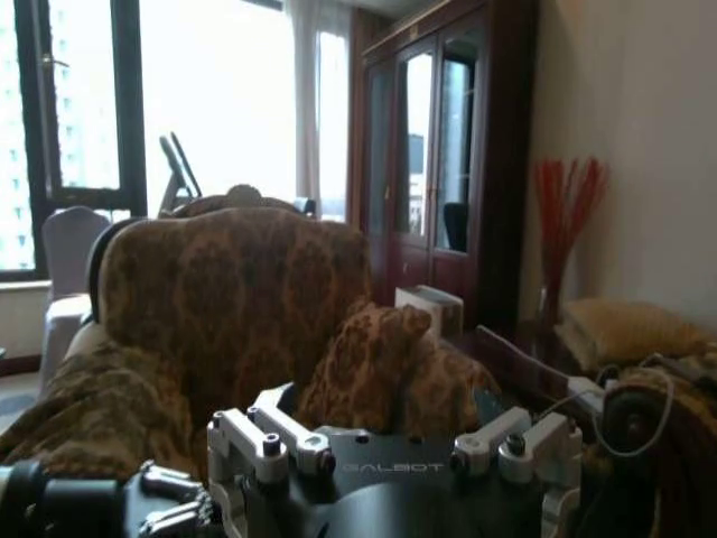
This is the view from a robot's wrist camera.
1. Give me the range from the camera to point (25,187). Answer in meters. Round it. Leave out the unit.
2.9
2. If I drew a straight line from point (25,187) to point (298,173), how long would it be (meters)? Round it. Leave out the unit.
2.2
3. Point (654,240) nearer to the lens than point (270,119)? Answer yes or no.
Yes.
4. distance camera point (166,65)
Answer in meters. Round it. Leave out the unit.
3.0
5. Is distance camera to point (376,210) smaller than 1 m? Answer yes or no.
No.
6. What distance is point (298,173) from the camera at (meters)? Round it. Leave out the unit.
3.4
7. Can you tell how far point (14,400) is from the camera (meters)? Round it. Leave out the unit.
2.7
